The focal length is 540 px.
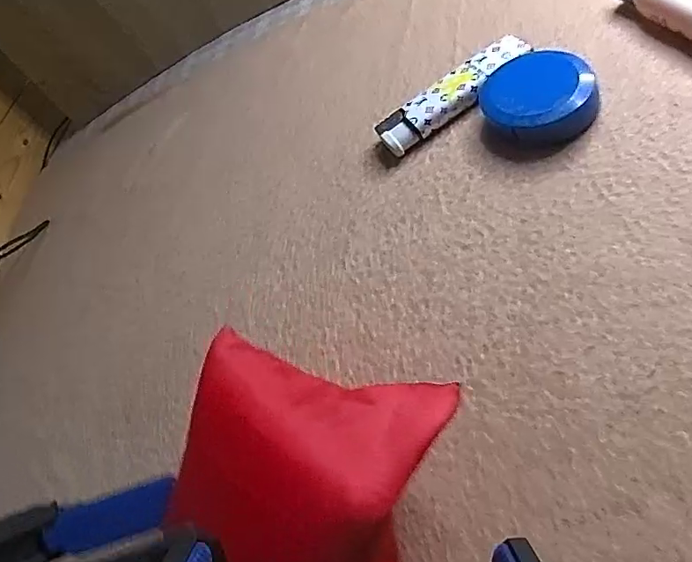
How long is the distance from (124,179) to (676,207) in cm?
38.2

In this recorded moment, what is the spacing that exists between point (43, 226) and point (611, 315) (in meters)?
0.518

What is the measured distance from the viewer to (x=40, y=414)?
0.319 metres

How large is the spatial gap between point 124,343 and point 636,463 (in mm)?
261

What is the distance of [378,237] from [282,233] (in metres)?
0.055

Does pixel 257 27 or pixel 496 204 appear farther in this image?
pixel 257 27

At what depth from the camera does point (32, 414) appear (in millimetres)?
328

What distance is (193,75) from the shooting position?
1.476 feet

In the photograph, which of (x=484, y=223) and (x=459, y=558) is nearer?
(x=459, y=558)

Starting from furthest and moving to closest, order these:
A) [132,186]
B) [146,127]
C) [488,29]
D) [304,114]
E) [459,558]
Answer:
[146,127] > [132,186] > [304,114] > [488,29] > [459,558]

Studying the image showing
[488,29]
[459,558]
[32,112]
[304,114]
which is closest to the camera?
[459,558]

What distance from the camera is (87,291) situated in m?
0.348

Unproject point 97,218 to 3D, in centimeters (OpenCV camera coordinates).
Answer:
(-19.4, -5.7, 40.0)

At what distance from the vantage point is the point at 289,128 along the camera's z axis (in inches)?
11.83

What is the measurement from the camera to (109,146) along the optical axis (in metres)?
0.483

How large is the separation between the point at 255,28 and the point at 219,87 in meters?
0.082

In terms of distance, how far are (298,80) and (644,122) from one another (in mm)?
214

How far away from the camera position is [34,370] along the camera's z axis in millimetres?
352

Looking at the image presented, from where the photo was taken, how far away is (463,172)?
0.212 meters

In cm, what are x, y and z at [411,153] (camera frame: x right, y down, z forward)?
(2.8, -5.7, 23.6)

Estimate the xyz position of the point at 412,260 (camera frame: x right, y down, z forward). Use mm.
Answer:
(24, -8, 200)

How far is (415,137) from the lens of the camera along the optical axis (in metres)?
0.235

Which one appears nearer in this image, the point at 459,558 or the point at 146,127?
the point at 459,558
